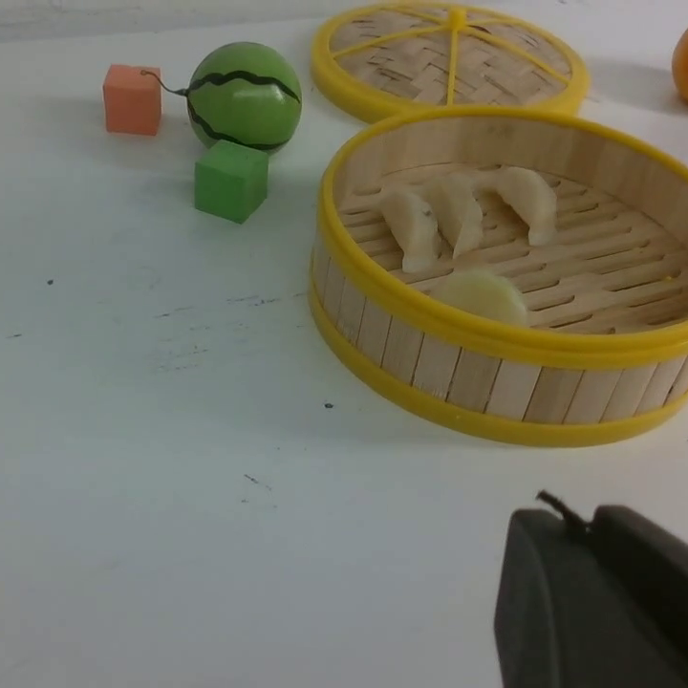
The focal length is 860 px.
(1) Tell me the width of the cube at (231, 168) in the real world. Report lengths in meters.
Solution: Approx. 0.049 meters
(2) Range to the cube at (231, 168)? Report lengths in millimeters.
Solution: Approx. 528 millimeters
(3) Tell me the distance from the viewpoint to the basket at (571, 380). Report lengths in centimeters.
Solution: Approx. 38.3 centimeters
